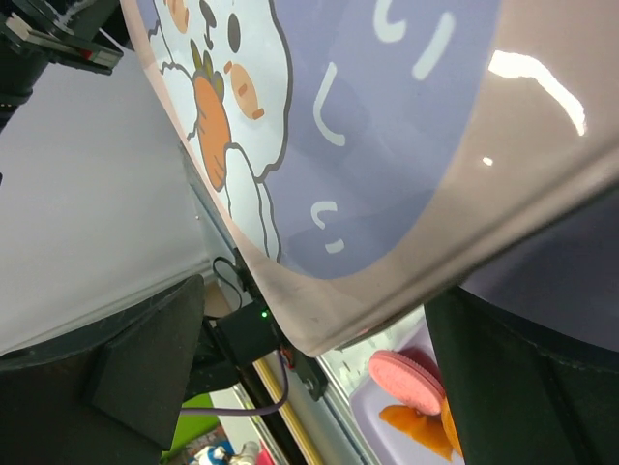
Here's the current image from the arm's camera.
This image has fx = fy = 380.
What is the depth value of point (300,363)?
0.428m.
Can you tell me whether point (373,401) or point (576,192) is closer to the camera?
Point (576,192).
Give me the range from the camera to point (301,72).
0.079m.
